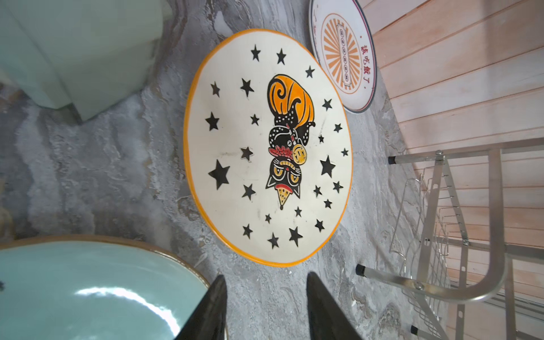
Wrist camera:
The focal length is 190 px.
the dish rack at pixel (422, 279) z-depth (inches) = 10.0
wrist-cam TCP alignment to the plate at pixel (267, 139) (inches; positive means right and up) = 0.1, 1.2
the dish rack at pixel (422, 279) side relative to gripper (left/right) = right
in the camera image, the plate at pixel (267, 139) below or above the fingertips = above
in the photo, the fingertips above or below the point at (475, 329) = above
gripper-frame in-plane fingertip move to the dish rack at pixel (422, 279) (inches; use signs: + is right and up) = 8.3, -5.6
